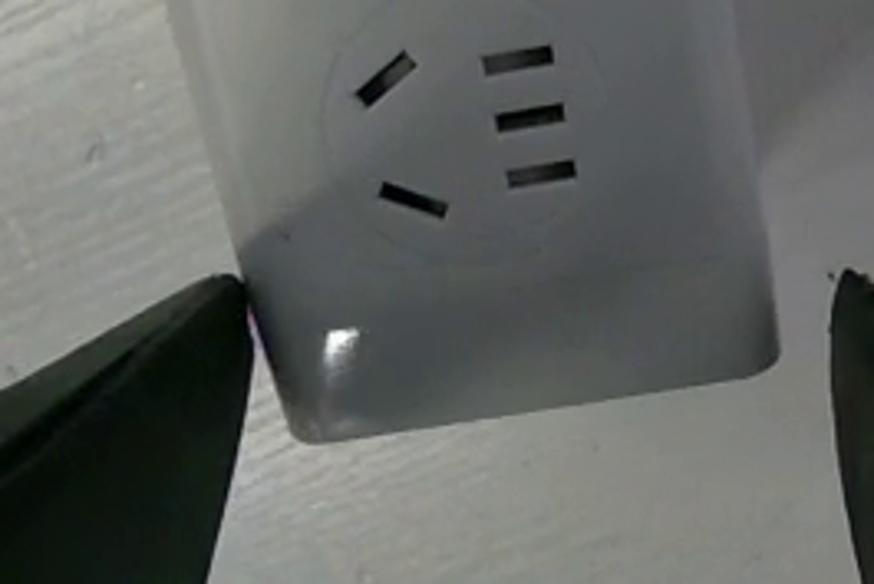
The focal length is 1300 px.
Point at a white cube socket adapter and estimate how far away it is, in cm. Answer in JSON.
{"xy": [469, 87], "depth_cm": 13.3}
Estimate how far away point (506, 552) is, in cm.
21.8
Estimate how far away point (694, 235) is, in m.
0.137
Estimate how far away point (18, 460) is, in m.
0.092
